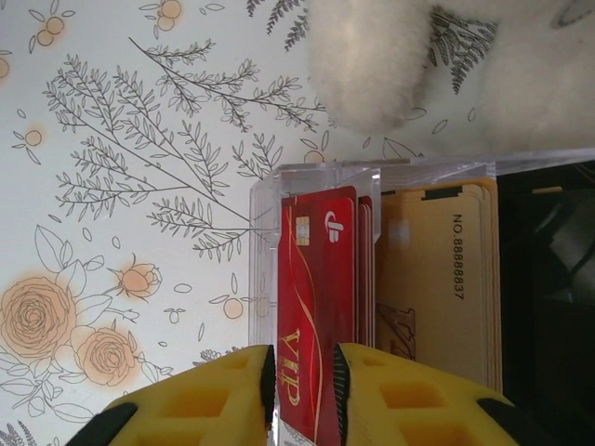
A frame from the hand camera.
[INFO] Euclidean distance the point at (117,283) to the red credit card at pixel (316,280): 10 centimeters.
[INFO] closer to viewer the point at (117,283) vs the red credit card at pixel (316,280): The red credit card at pixel (316,280).
[INFO] far object the point at (403,308) vs the point at (279,386): The point at (279,386).
[INFO] camera-to-point at (169,355) distance: 17 centimeters.
[INFO] the point at (3,175) depth (from camera): 18 centimeters.
[INFO] measured distance the point at (317,338) to the point at (169,355): 8 centimeters.
